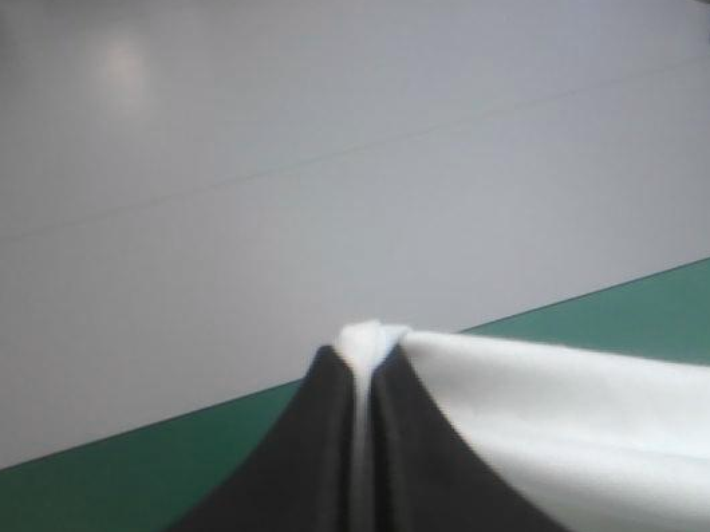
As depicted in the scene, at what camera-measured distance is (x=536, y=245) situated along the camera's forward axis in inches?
29.68

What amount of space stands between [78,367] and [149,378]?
83mm

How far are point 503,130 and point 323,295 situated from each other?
1.250 feet

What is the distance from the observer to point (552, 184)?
0.83 metres

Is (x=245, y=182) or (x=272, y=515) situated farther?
(x=245, y=182)

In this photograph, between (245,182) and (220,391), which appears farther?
(245,182)

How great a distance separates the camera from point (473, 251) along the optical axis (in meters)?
0.76

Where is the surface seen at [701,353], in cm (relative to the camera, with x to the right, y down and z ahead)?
(32.1, 8.0, 62.7)

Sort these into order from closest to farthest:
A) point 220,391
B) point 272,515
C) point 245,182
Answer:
point 272,515 → point 220,391 → point 245,182

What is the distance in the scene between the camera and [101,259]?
2.710 feet

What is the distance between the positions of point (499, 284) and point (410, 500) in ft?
2.18

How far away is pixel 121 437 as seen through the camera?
2.100 ft

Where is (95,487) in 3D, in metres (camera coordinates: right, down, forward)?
(-0.227, 0.193, 0.605)

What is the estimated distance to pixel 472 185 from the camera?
0.84m

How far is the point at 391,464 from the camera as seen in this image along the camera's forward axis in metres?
0.08

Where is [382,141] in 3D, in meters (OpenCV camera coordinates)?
(0.040, -0.180, 0.941)

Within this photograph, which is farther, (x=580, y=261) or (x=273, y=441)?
(x=580, y=261)

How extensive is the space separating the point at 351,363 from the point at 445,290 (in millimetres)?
622

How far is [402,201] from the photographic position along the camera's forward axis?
837 millimetres

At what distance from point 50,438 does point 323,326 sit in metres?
0.28

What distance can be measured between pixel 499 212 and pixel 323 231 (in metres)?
0.22

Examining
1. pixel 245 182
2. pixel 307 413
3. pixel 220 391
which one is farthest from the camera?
pixel 245 182

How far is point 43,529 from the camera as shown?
57.9cm
